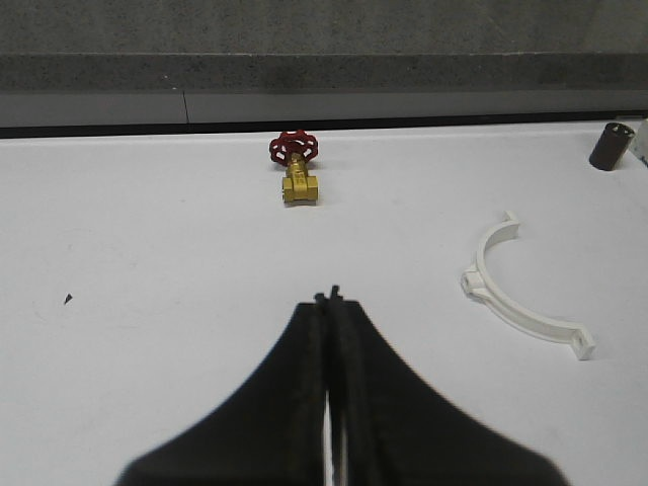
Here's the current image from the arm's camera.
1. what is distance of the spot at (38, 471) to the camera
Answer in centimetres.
30.3
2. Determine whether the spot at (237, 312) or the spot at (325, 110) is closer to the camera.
spot at (237, 312)
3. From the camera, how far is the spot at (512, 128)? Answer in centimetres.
62.8
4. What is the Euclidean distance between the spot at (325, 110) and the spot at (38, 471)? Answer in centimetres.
44.2
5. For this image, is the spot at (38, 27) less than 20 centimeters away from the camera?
No.
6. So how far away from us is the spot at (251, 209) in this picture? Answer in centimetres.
48.9
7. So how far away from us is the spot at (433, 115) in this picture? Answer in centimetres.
62.3
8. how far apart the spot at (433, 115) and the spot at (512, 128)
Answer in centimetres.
10.1
